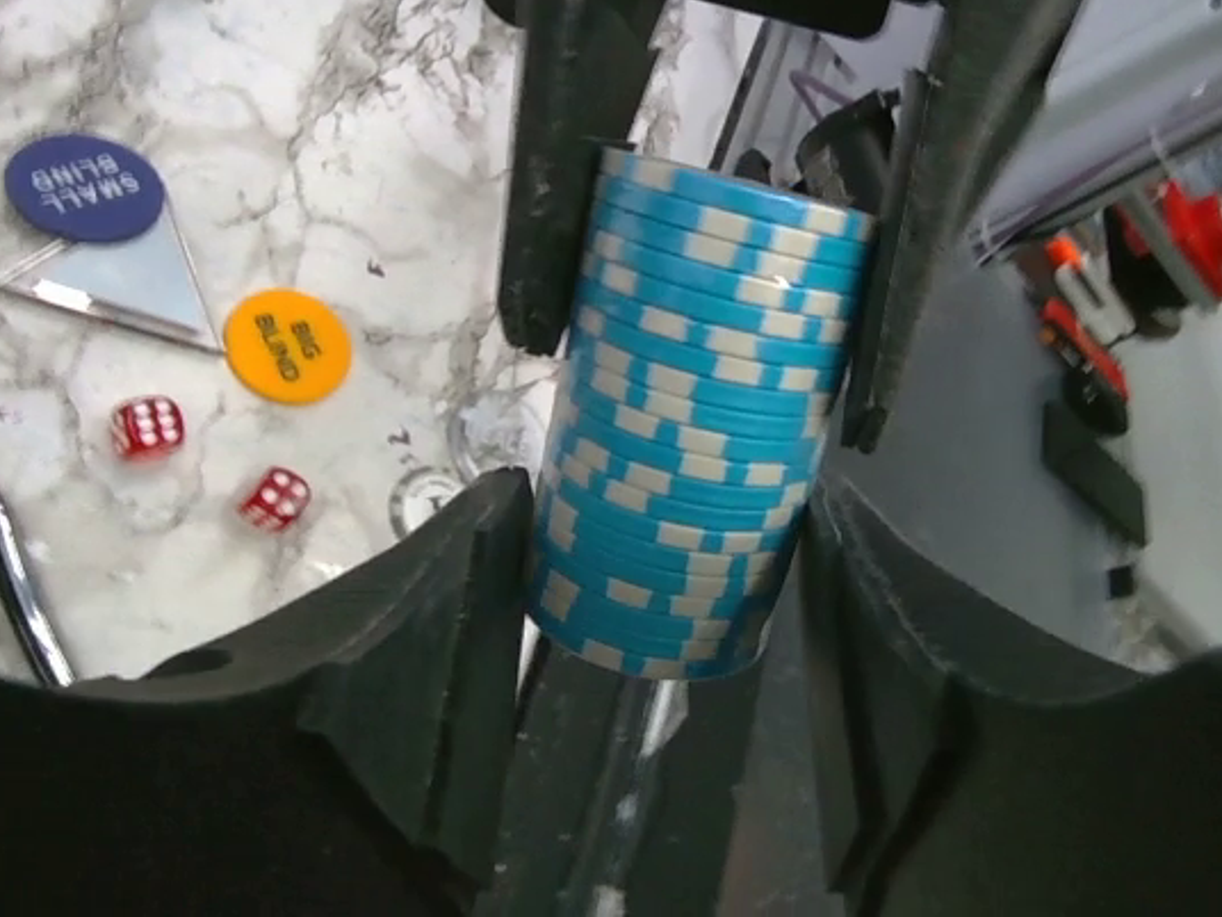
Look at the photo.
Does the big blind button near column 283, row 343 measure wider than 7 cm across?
no

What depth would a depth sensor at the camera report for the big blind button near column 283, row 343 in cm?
Around 35.4 cm.

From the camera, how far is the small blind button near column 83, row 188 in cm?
Approximately 31.7 cm.

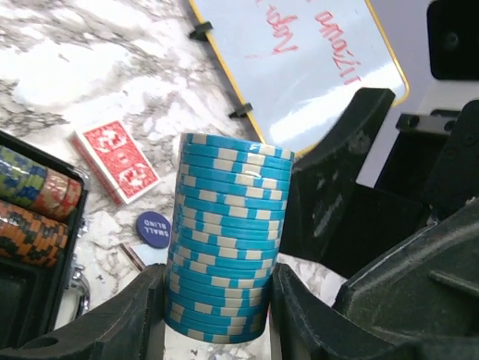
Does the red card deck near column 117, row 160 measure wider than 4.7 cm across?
yes

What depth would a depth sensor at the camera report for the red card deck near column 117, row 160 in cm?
Around 39.2 cm.

